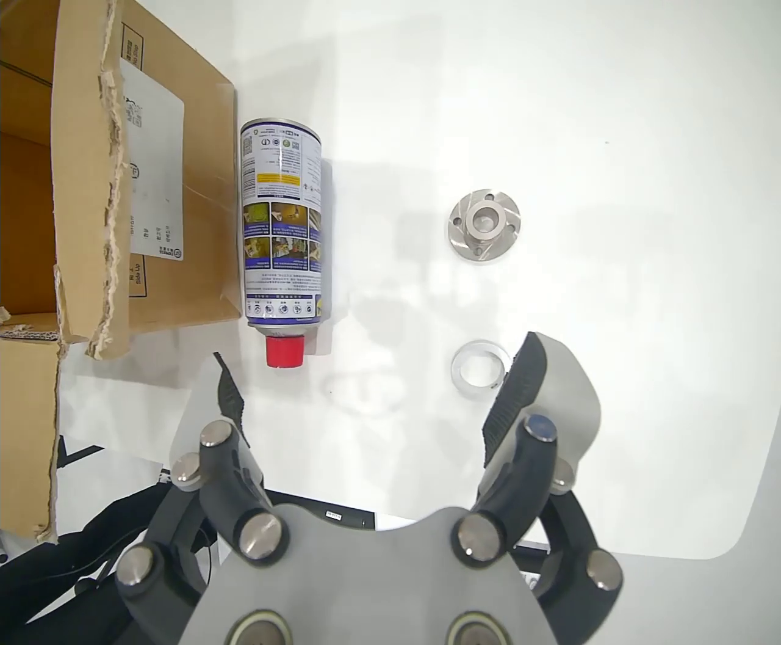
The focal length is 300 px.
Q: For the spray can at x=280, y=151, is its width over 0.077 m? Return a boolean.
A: False
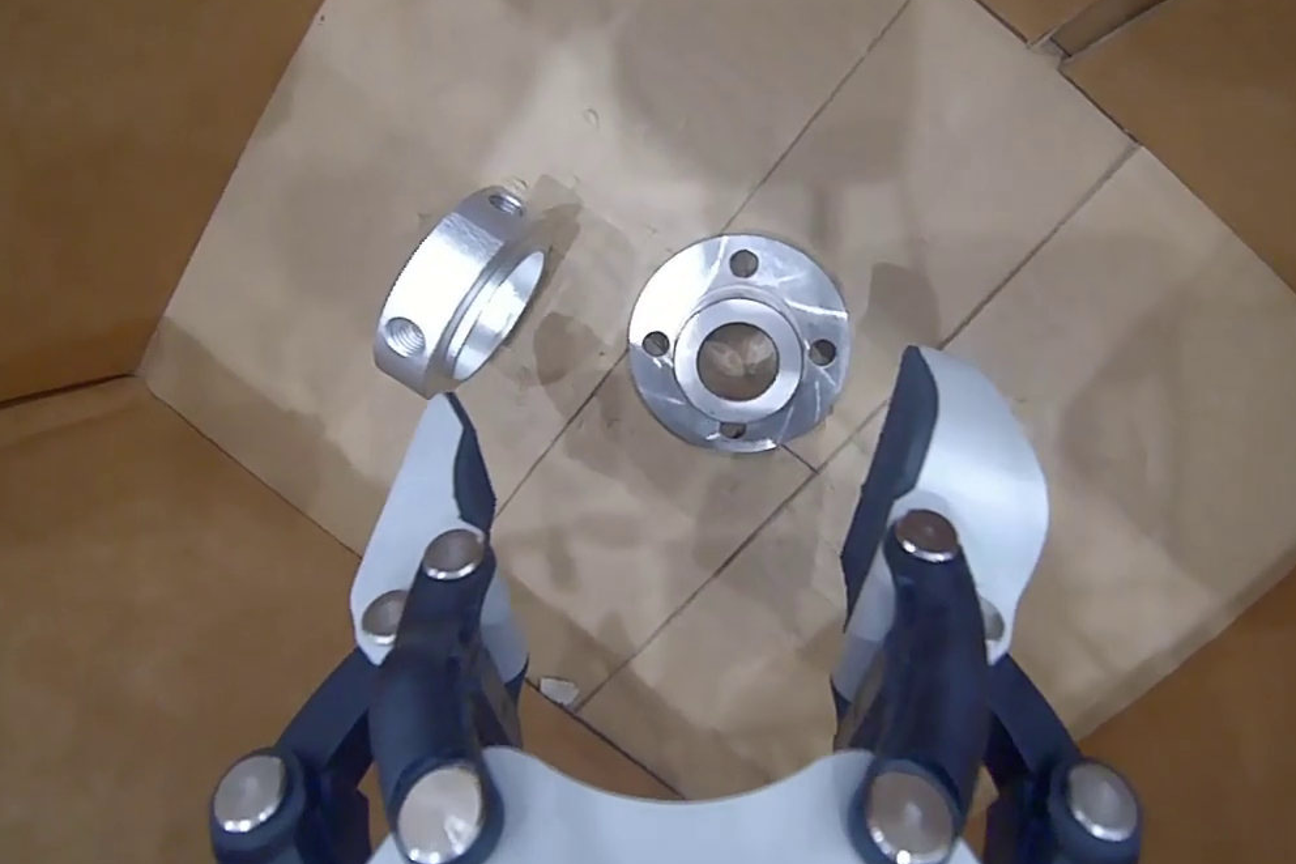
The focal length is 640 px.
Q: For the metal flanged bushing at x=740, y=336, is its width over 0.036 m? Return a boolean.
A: True
